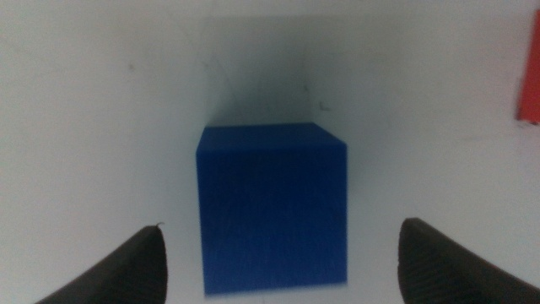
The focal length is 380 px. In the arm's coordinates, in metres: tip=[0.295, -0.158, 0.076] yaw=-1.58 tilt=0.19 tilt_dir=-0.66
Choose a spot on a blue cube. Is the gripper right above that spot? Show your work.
Blue cube: pixel (272, 207)
Going straight down, the gripper lands at: (285, 243)
Offset right in the picture ≈ -0.004 m
Offset up in the picture ≈ 0.013 m
Picture right, in the arm's axes = (cos(yaw), sin(yaw)) = (cos(-1.58), sin(-1.58)) = (-0.009, -1.000)
Picture up, in the arm's axes = (-sin(yaw), cos(yaw)) = (1.000, -0.009)
Move = offset right · picture right + offset up · picture up = -0.004 · (-0.009, -1.000) + 0.013 · (1.000, -0.009) = (0.013, 0.004) m
Goal = tip + move = (0.295, -0.158) + (0.013, 0.004) = (0.308, -0.154) m
Distance to move = √(0.013² + 0.004²) = 0.014 m
Lined up (within 0.02 m)? 0.014 < 0.02, so yes
